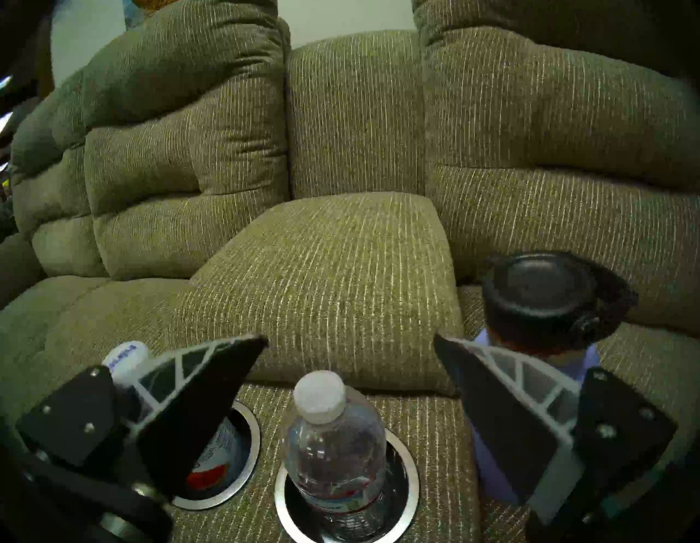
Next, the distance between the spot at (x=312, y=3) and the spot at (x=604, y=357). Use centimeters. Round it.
105
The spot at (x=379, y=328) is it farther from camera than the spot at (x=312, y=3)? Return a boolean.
false
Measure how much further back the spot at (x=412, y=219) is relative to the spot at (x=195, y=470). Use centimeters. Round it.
18
